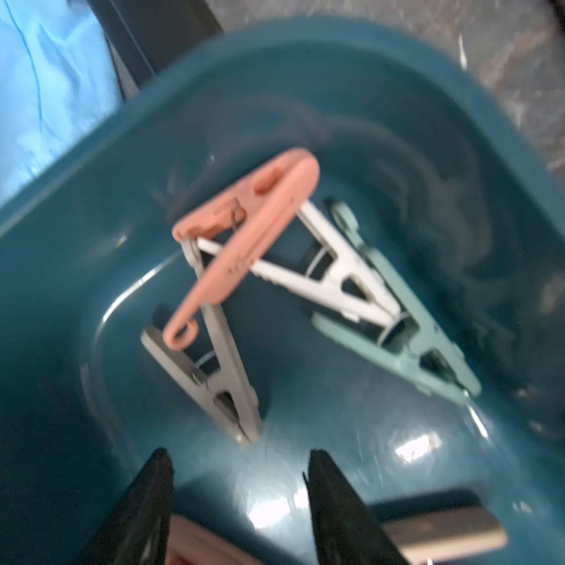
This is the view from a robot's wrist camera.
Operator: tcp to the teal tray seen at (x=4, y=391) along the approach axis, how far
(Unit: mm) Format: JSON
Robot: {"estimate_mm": 14}
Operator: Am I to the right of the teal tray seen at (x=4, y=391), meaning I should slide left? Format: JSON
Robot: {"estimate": true}
